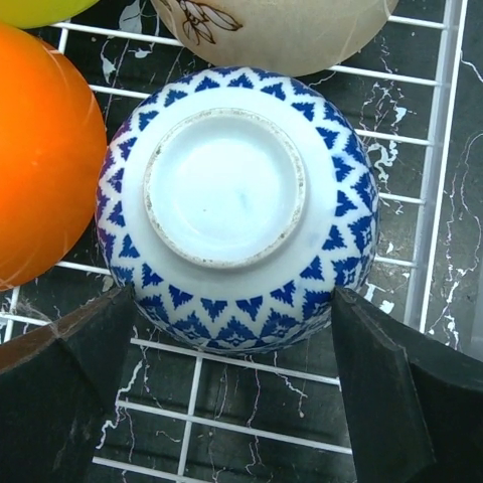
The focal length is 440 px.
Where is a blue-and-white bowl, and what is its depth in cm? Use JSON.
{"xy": [237, 195], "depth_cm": 13.2}
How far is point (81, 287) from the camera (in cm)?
23.1
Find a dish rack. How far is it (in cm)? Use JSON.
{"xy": [205, 435], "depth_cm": 22.4}
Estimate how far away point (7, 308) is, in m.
0.232
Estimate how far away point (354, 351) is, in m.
0.117
